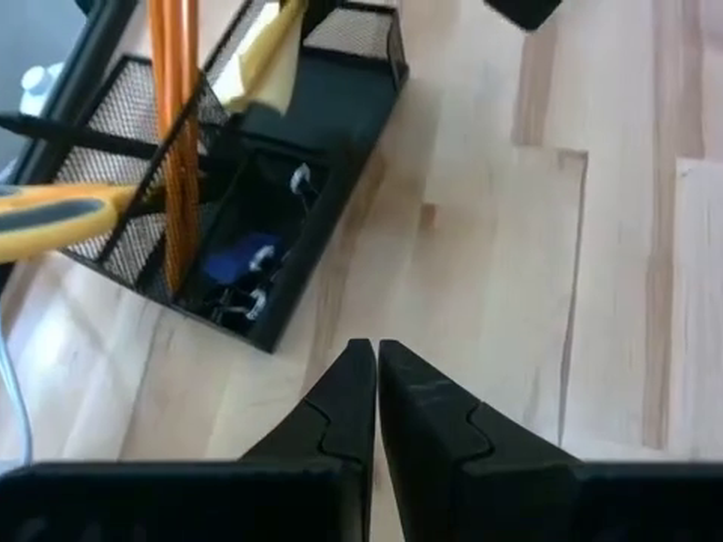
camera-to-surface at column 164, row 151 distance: 8.6 in.
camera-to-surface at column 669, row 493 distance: 1.4 in.
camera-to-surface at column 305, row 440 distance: 2.4 in.
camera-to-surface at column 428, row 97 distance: 12.5 in.
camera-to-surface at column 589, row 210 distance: 10.7 in.
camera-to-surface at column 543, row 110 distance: 11.7 in.
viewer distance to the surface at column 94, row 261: 7.8 in.
